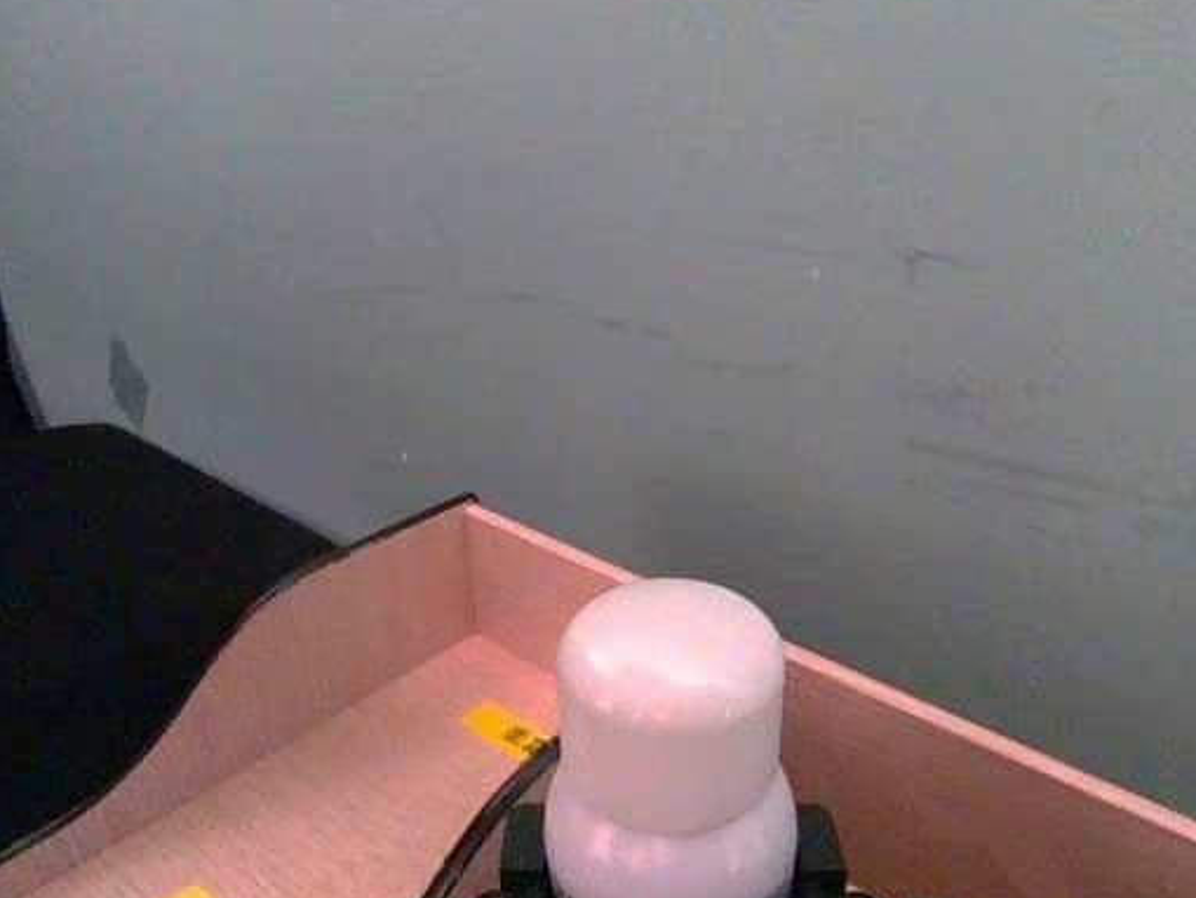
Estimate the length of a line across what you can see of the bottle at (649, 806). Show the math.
Real span ≈ 3.8 cm
Endpoints: (546, 811), (793, 800)
Apparent span = √((793 − 546)² + (811 − 800)²) = 247 px
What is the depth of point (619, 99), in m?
0.33
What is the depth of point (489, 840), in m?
0.21
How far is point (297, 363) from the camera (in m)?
0.54
